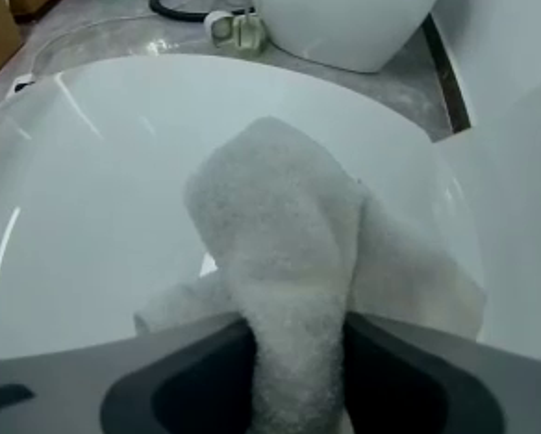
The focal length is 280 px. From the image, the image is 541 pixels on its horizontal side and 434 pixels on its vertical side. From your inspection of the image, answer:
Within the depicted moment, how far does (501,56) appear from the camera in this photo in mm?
525

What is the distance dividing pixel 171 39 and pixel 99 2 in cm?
68.7

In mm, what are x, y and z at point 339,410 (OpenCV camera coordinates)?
(26, 79, 100)

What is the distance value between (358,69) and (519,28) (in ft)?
1.736

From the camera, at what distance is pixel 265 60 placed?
0.893 m

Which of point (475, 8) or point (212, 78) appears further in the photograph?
point (475, 8)

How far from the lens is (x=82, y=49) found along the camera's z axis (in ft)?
3.068

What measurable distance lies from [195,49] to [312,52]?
440 mm

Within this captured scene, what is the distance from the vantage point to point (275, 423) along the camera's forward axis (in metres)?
0.097

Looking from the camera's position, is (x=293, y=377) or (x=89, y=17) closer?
(x=293, y=377)

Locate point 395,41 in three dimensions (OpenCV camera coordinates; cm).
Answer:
(38.2, -54.0, 70.3)

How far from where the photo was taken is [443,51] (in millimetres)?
838

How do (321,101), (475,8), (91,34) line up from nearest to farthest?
(321,101), (475,8), (91,34)

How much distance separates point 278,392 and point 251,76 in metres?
0.226

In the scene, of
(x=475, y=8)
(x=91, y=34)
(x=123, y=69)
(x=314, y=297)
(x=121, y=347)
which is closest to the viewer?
(x=121, y=347)

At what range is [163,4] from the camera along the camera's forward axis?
1075 millimetres

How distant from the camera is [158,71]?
9.31 inches

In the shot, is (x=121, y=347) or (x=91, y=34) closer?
(x=121, y=347)

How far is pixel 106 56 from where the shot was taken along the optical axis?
35.72 inches

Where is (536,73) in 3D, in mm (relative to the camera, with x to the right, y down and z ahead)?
(594, -308, 406)

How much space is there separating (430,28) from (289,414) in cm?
142.4

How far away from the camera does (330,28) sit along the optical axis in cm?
72.5

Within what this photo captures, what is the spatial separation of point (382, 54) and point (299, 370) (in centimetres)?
95.7
